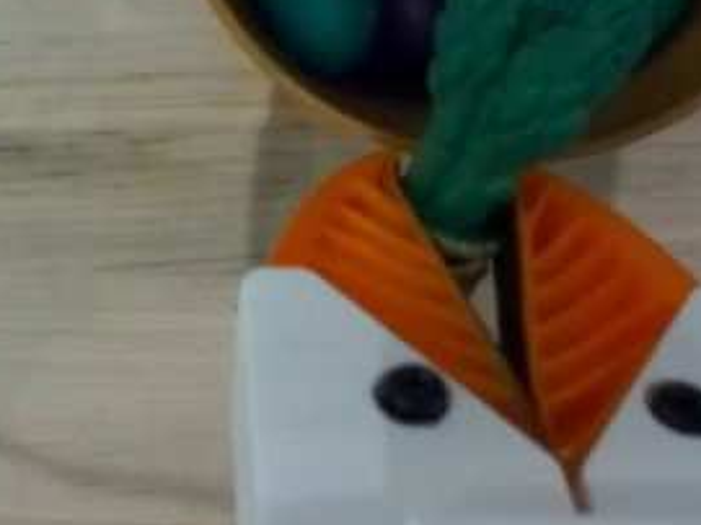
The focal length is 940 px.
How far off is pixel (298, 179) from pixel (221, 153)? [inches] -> 1.0 inches
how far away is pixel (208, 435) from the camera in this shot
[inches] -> 11.8 inches
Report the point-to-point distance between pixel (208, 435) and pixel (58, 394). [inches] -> 2.0 inches
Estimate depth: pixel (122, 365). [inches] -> 11.6 inches
